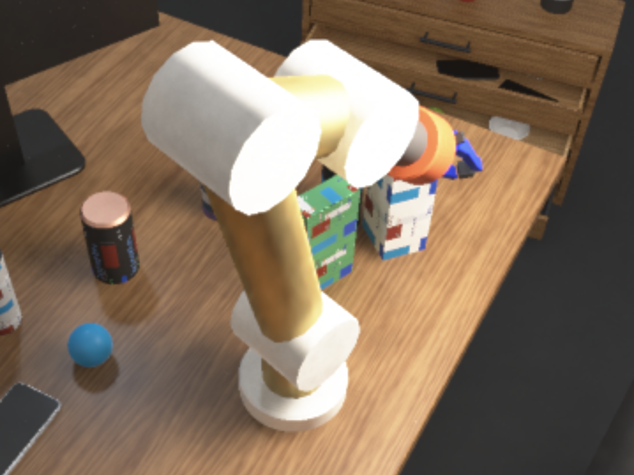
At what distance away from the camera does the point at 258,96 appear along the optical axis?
2.575 ft

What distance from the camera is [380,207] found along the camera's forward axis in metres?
1.342

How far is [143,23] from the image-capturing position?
1488 mm

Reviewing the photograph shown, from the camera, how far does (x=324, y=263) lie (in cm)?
130.8

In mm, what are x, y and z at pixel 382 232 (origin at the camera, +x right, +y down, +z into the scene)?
(91, -7, 1360)

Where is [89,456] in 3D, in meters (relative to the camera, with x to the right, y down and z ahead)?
(-0.275, 0.264, 1.159)

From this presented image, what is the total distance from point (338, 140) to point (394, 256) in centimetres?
49.7

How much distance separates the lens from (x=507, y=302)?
2407mm

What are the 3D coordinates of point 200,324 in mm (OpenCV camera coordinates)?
(-156, 116, 1301)

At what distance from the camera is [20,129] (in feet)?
5.025

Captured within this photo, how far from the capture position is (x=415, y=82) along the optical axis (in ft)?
7.905

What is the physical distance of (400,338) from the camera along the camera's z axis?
1.298 m

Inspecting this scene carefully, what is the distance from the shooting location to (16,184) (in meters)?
1.451
